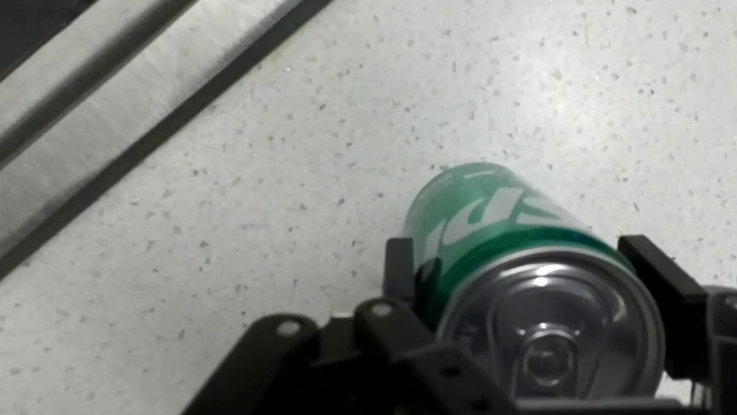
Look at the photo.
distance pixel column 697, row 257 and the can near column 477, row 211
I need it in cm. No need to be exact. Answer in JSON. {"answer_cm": 16}
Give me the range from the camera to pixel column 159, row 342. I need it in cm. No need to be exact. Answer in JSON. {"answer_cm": 24}
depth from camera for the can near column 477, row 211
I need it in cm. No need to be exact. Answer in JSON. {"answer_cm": 16}
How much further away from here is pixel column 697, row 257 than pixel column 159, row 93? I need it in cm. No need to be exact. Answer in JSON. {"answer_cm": 4}
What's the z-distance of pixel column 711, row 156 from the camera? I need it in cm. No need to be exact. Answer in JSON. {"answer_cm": 25}
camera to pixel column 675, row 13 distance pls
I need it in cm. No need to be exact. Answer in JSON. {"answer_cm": 24}
